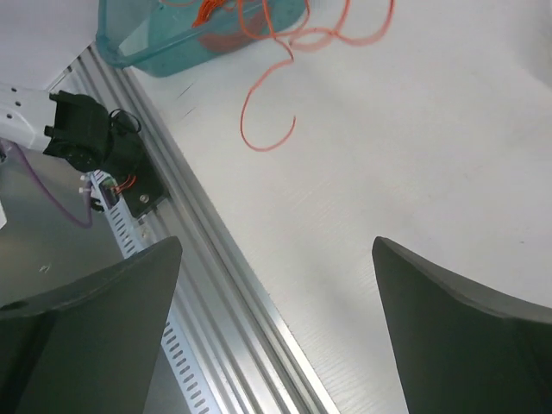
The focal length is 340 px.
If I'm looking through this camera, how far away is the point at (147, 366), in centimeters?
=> 11.5 cm
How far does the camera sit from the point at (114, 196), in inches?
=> 22.1 in
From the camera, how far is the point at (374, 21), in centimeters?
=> 46.0 cm
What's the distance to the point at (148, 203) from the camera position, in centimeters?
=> 51.1 cm
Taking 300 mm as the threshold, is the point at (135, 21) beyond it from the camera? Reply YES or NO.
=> YES
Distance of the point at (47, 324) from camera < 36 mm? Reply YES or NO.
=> NO
